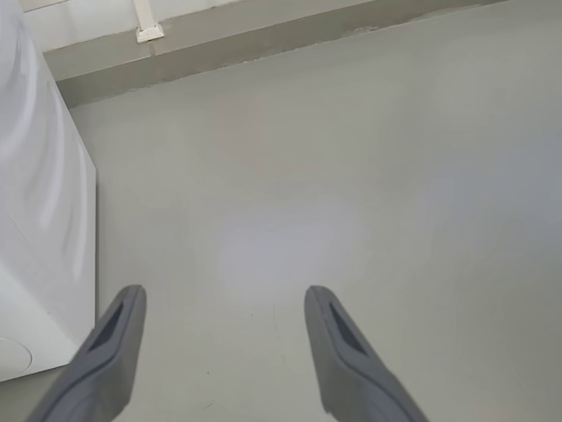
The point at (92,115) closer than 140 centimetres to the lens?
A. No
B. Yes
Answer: B
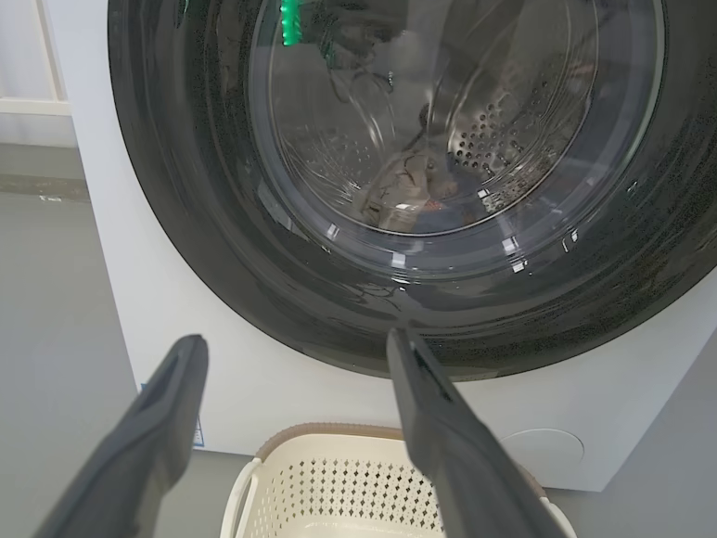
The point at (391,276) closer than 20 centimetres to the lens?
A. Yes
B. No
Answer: B
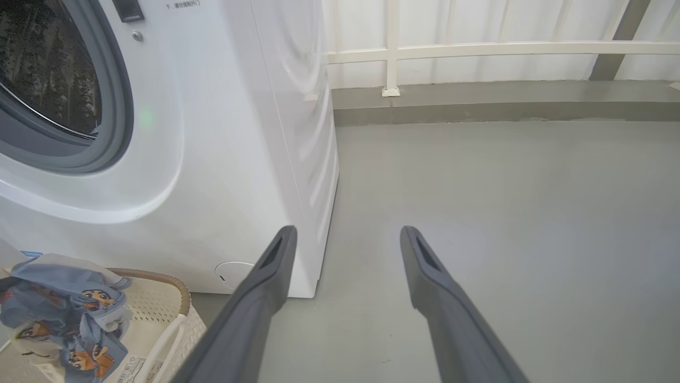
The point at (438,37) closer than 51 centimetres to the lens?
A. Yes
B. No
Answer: B
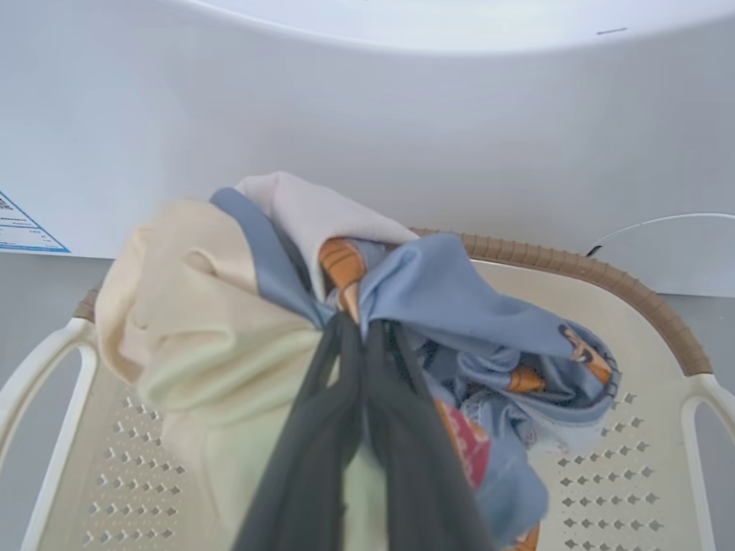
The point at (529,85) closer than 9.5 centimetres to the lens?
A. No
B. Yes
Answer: A
